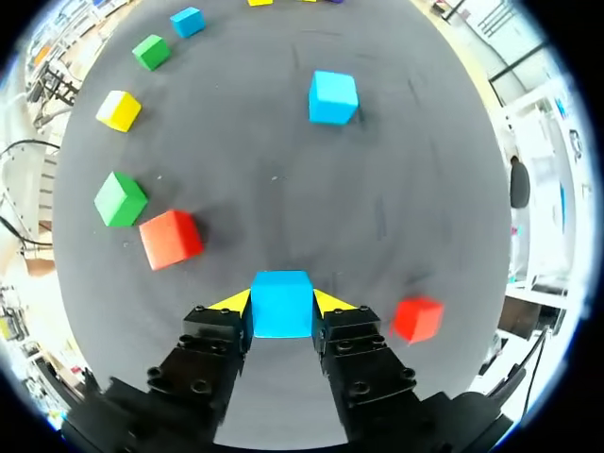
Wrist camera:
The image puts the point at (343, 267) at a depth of 14 cm.
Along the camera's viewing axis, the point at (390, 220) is 14 cm out.
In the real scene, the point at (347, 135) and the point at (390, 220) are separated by 7 cm, point to point.
